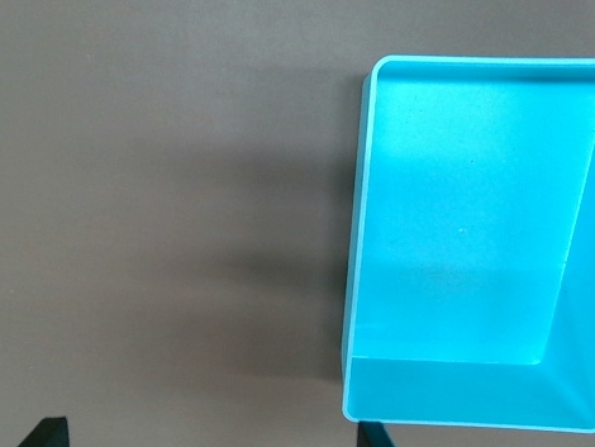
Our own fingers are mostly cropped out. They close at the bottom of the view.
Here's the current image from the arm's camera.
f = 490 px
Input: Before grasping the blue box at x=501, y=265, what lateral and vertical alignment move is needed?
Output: Right 27.3 cm; up 1.0 cm
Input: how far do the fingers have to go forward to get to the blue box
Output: 33.8 cm
